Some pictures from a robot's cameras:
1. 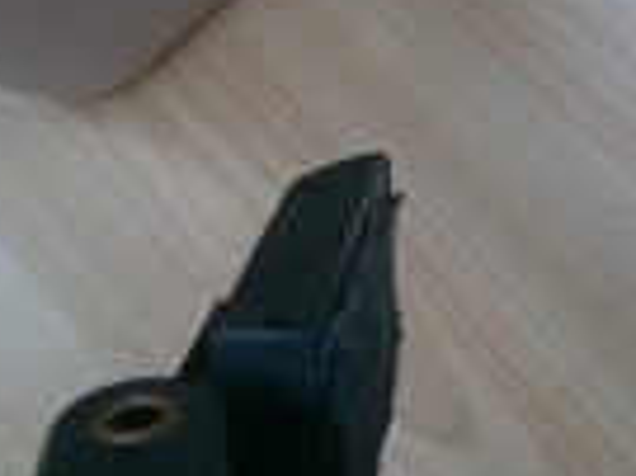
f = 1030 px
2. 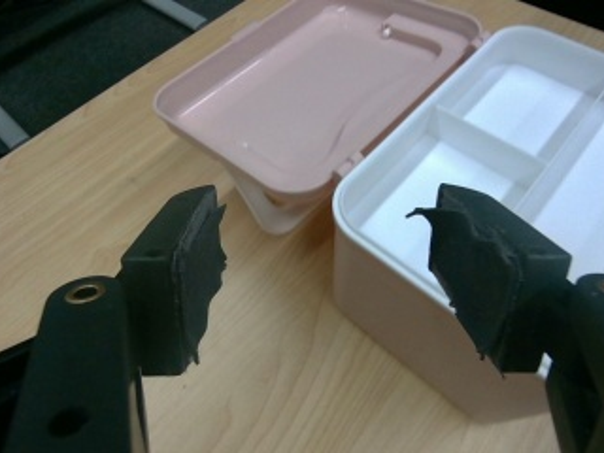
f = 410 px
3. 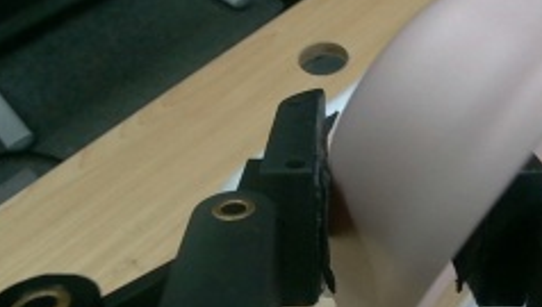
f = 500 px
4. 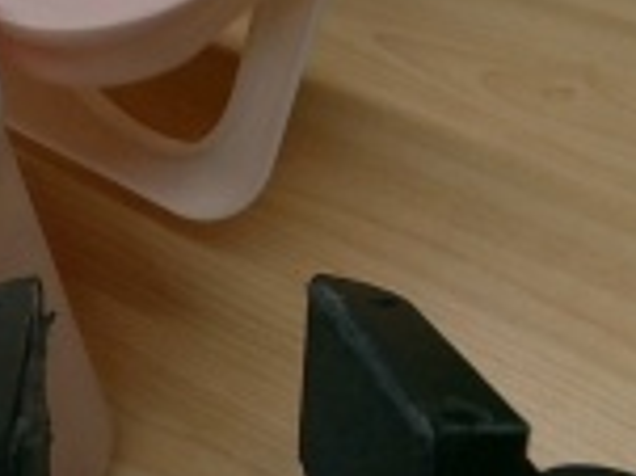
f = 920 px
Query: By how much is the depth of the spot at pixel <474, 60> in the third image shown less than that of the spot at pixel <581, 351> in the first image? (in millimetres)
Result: 107mm
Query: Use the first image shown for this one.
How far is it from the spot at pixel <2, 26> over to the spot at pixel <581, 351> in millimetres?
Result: Approx. 111mm
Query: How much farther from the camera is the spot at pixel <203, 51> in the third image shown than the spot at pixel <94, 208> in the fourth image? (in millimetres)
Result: 1302mm
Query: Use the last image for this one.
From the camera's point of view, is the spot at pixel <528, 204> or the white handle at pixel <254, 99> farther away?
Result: The spot at pixel <528, 204>
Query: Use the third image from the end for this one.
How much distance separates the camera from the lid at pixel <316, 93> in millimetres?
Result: Approx. 319mm
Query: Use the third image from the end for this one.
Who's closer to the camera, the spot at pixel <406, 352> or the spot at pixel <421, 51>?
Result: The spot at pixel <406, 352>
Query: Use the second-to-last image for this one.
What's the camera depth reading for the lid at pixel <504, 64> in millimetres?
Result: Approx. 70mm
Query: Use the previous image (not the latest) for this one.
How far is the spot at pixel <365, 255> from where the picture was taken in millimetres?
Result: Approx. 91mm
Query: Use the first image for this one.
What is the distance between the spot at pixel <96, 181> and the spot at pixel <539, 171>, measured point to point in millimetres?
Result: Approx. 85mm
